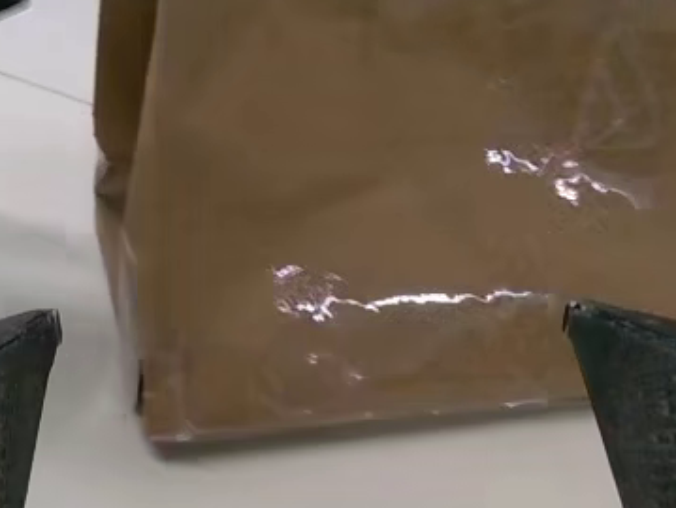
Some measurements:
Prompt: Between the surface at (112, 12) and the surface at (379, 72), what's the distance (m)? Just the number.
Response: 0.077

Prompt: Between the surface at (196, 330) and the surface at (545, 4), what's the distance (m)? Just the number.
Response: 0.139

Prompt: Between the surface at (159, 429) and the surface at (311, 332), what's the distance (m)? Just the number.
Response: 0.054

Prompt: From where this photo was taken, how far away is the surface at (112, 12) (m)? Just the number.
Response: 0.198

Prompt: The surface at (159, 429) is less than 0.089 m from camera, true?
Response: no

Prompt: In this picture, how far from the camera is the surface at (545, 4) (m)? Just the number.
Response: 0.226

